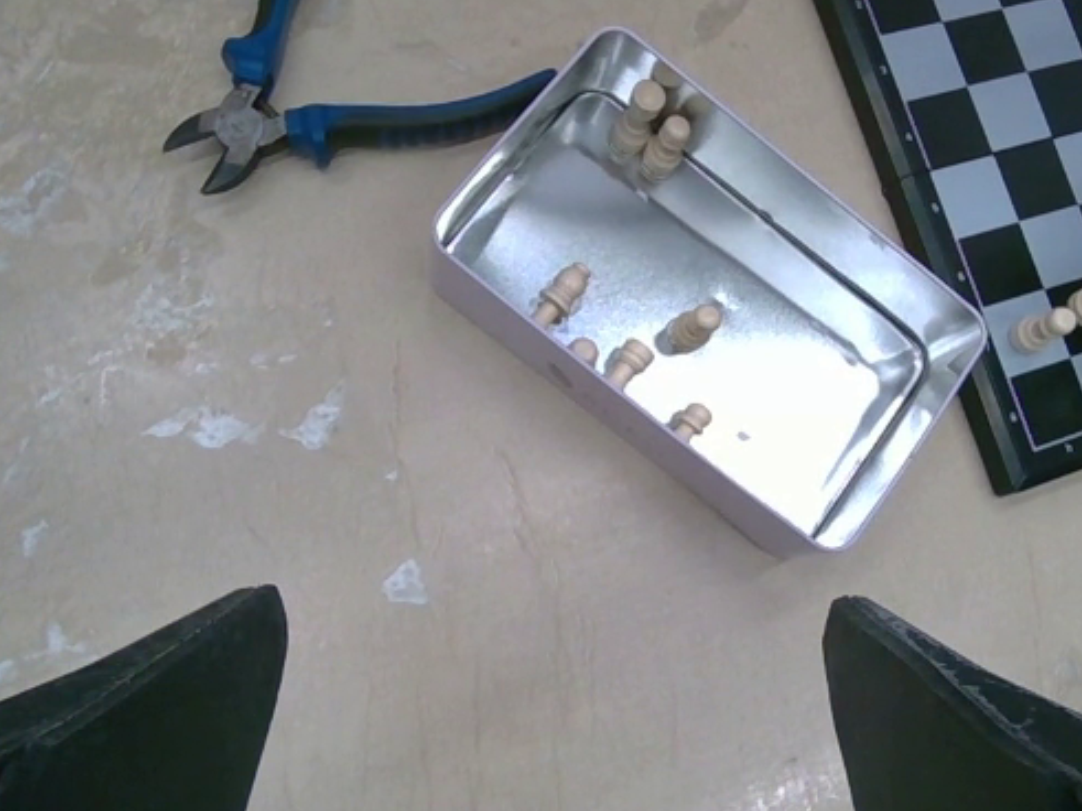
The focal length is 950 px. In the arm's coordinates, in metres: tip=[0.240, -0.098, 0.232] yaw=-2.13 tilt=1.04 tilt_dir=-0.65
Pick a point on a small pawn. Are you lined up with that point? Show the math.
Small pawn: at (662, 157)
Where the gripper would land if lowered straight down: (485, 628)
Error right in the picture: about 0.066 m
Error up in the picture: about 0.191 m
Picture right, in the arm's axes = (cos(yaw), sin(yaw)) = (cos(-2.13), sin(-2.13)) = (-0.531, -0.848)
Picture up, in the arm's axes = (-sin(yaw), cos(yaw)) = (0.848, -0.531)
Move = error right * picture right + error up * picture up = 0.066 * (-0.531, -0.848) + 0.191 * (0.848, -0.531) = (0.127, -0.157) m
Target = tip + move = (0.240, -0.098) + (0.127, -0.157) = (0.367, -0.255) m
Distance to move = sqrt(0.127^2 + (-0.157)^2) = 0.202 m
Lined up (within 0.02 m)? 0.202 >= 0.02, so no
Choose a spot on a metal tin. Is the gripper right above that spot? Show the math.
Metal tin: at (838, 360)
Where the gripper would land if lowered straight down: (485, 628)
Error right in the picture: about 0.145 m
Error up in the picture: about 0.113 m
Picture right, in the arm's axes = (cos(yaw), sin(yaw)) = (cos(-2.13), sin(-2.13)) = (-0.531, -0.848)
Picture up, in the arm's axes = (-sin(yaw), cos(yaw)) = (0.848, -0.531)
Move = error right * picture right + error up * picture up = 0.145 * (-0.531, -0.848) + 0.113 * (0.848, -0.531) = (0.019, -0.183) m
Target = tip + move = (0.240, -0.098) + (0.019, -0.183) = (0.259, -0.281) m
Distance to move = sqrt(0.019^2 + (-0.183)^2) = 0.184 m
Lined up (within 0.02 m)? 0.184 >= 0.02, so no
